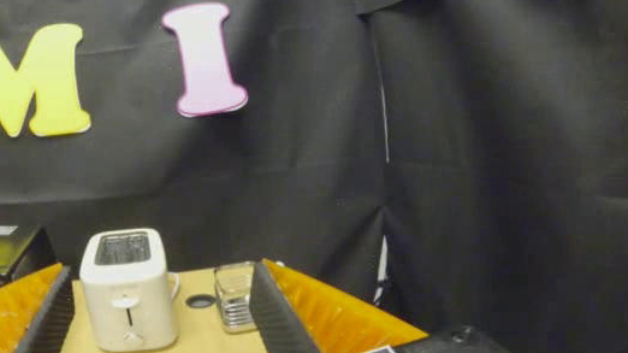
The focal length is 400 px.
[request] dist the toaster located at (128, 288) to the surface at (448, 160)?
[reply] about 68.5 centimetres
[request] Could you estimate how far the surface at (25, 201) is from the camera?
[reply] about 70.8 centimetres
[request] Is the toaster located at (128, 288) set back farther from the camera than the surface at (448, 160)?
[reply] no
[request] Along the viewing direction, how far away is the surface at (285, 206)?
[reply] about 98.6 centimetres
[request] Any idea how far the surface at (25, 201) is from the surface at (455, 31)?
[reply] about 103.4 centimetres
